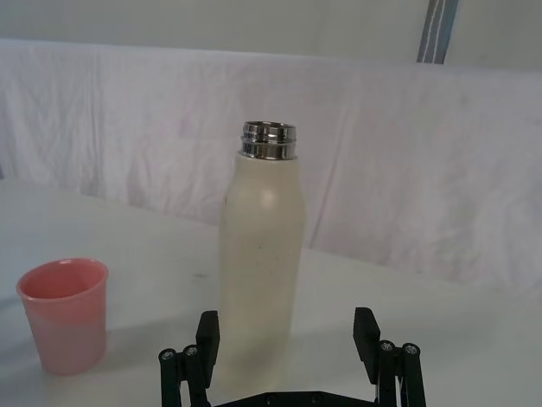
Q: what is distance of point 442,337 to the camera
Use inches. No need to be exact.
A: ~15 in
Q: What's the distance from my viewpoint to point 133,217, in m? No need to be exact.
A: ~0.65 m
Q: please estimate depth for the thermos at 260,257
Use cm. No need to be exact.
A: ~24 cm
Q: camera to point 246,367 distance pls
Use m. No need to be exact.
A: ~0.27 m
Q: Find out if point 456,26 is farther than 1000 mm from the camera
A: No
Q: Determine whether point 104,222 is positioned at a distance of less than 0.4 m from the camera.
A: No
